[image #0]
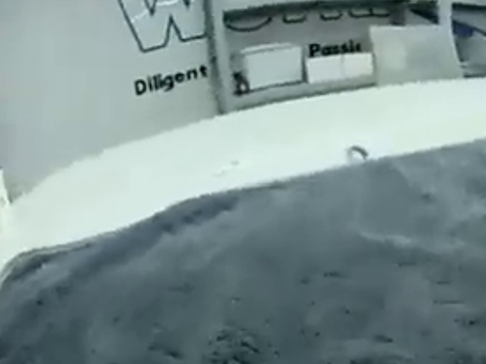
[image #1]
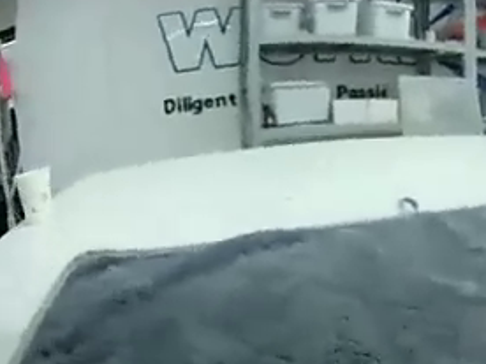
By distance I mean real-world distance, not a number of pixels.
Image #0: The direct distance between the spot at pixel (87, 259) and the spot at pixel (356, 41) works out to 2929 millimeters.
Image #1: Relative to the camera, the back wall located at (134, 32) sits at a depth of 2525 millimeters.
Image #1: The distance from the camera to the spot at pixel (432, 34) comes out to 2441 millimeters.
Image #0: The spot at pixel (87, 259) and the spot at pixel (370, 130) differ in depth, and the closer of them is the spot at pixel (87, 259).
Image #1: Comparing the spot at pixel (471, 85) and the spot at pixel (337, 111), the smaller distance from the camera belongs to the spot at pixel (471, 85).
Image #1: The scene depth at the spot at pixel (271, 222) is 419 millimeters.
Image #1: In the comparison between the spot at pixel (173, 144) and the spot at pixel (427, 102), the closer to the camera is the spot at pixel (427, 102).
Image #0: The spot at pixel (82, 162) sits 921 millimeters from the camera.
